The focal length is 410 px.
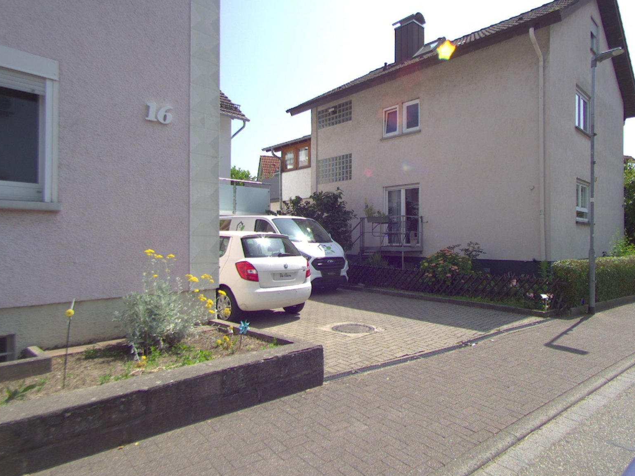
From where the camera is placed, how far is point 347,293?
10.2 m

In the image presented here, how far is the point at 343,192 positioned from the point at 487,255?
6.32m

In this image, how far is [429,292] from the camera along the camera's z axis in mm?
9705

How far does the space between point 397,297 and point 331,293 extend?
1627 millimetres

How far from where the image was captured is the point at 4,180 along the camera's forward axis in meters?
4.02

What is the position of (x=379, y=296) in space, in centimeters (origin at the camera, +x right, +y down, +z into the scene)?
(149, 135, 967)

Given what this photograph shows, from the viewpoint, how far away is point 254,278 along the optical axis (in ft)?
21.5

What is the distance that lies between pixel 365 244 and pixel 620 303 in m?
8.17

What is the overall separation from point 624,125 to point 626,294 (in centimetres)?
1059

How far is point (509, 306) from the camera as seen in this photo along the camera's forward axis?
309 inches

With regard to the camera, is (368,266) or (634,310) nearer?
(634,310)

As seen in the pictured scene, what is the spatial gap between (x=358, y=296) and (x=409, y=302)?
1.31 meters

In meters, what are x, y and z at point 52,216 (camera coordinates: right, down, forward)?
(-2.61, -0.21, 4.16)

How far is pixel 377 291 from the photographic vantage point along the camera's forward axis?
1034 cm

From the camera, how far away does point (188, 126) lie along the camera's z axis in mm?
5164

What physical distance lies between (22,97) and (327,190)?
12941 mm

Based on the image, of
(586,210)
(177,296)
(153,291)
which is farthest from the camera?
(586,210)

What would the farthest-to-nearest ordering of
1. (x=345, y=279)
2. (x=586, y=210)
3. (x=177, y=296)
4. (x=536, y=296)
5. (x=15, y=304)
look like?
(x=586, y=210)
(x=345, y=279)
(x=536, y=296)
(x=177, y=296)
(x=15, y=304)

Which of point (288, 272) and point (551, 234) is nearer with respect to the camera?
point (288, 272)

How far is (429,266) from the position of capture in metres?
9.76

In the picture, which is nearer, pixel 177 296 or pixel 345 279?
pixel 177 296

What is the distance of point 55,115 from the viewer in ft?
13.7

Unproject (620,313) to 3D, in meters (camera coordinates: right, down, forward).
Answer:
(5.70, 1.37, 7.42)
